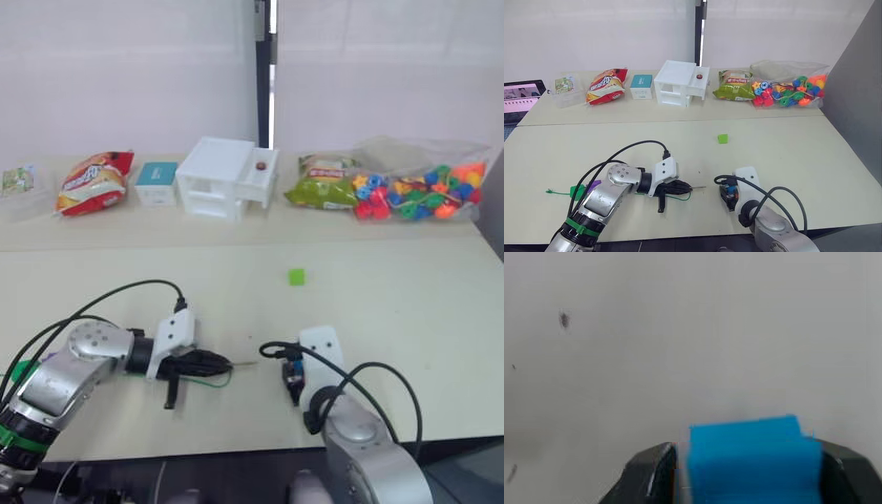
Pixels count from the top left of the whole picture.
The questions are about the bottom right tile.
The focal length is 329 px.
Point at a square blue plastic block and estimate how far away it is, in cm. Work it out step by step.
Position in the image: (754, 481)
Opposite edges: (691, 488), (819, 478)
Apparent size = sqrt((819 - 691)**2 + (488 - 478)**2) = 128 px
Actual size ~ 3.2 cm
Depth = focal length * actual size / apparent size = 329 * 3.2 / 128 = 8.2 cm
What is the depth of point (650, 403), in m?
0.12
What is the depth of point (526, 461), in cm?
11.3
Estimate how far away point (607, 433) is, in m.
0.11
